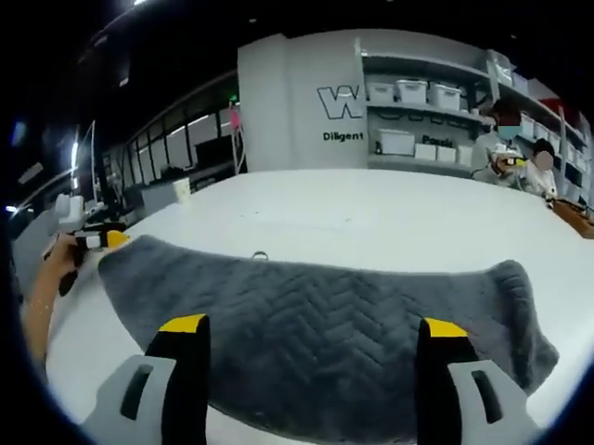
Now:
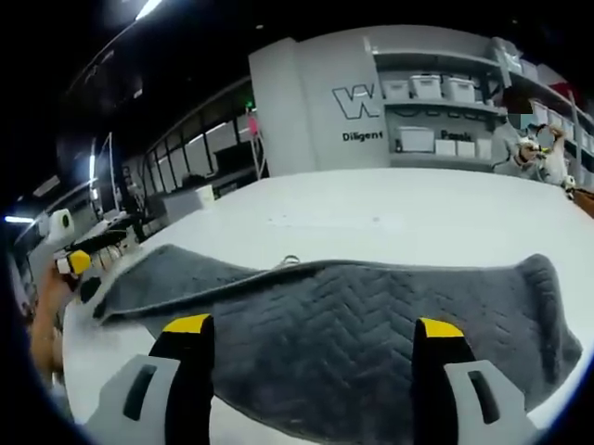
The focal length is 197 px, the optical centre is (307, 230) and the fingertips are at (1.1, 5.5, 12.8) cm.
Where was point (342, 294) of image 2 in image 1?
[307, 291]
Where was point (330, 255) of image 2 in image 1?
[298, 253]
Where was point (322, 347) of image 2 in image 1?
[286, 342]
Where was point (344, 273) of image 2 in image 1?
[310, 271]
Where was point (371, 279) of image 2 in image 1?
[336, 278]
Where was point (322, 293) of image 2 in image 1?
[287, 290]
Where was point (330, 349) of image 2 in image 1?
[294, 345]
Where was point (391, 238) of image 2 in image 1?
[360, 239]
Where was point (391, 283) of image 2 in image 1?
[355, 283]
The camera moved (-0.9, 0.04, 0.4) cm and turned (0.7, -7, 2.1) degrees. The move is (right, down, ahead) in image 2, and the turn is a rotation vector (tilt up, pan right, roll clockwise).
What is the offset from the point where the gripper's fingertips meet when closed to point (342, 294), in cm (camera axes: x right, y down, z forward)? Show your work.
In image 1: (307, 291)
Lens distortion: small
Corrected for the turn = (307, 291) rotated by (-0.7, 7, -2.1) degrees = (334, 294)
Parallax in x = 334 - 342 = -8 px, too small to triangulate
Depth ~ 18.2 cm
Right of the camera ~ 3.5 cm
Down from the camera ~ 6.2 cm
From the fingertips = (right, down, depth) - fingertips = (3.5, 6.2, 18.2) - (1.1, 5.5, 12.8) = (2.4, 0.7, 5.4) cm
Between the fingers? no
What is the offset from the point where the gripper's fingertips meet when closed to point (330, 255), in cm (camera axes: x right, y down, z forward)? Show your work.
In image 1: (298, 253)
Lens distortion: small
Corrected for the turn = (298, 253) rotated by (-0.7, 7, -2.1) degrees = (323, 255)
Parallax in x = 323 - 330 = -7 px, too small to triangulate
Depth ~ 27.9 cm
Right of the camera = (x - centre x) * depth / focal length = (330 - 307) * 27.9 / 197 = 3.3 cm
Down from the camera = (y - centre y) * depth / focal length = (255 - 230) * 27.9 / 197 = 3.5 cm
From the fingertips = (right, down, depth) - fingertips = (3.3, 3.5, 27.9) - (1.1, 5.5, 12.8) = (2.2, -2.0, 15.1) cm
Between the fingers? no
